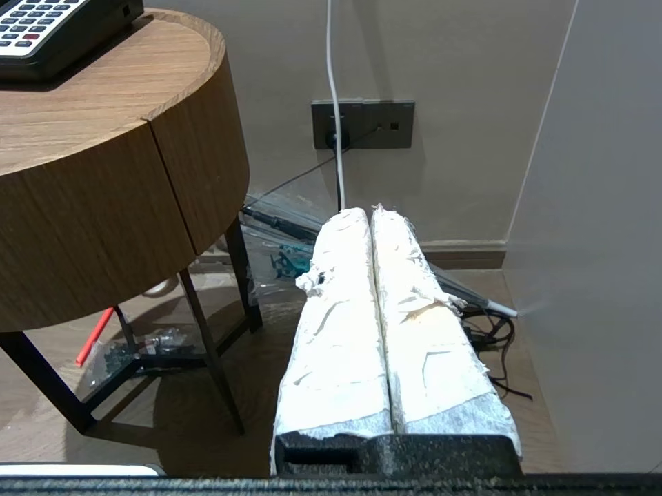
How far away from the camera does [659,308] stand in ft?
1.538

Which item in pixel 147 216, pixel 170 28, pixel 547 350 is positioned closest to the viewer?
pixel 147 216

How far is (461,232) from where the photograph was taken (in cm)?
95.4

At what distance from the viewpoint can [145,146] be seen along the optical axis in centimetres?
35.6

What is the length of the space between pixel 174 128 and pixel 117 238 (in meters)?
0.105

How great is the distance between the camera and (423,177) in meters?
0.852

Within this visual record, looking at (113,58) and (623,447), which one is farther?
(623,447)

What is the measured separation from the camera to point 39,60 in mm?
407

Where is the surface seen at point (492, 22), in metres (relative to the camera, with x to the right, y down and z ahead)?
(0.232, -0.325, 0.641)

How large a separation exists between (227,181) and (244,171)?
0.058 metres

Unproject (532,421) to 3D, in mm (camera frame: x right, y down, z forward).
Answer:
(340, 296, 752)

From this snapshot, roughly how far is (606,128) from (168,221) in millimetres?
532

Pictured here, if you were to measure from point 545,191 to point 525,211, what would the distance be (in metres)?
0.100

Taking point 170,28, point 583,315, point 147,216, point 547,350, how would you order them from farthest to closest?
point 547,350 > point 583,315 > point 170,28 > point 147,216

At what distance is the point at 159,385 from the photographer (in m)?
0.836

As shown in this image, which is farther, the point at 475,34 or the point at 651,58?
the point at 475,34

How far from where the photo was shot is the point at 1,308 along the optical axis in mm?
375

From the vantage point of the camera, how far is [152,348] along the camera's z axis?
883 millimetres

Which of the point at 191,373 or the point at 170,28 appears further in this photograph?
the point at 191,373

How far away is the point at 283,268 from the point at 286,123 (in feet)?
0.866

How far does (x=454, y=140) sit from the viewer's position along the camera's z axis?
788 mm

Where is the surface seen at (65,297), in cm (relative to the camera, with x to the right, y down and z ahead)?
(-23.1, 4.3, 38.5)

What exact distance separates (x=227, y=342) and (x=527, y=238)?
0.606 metres
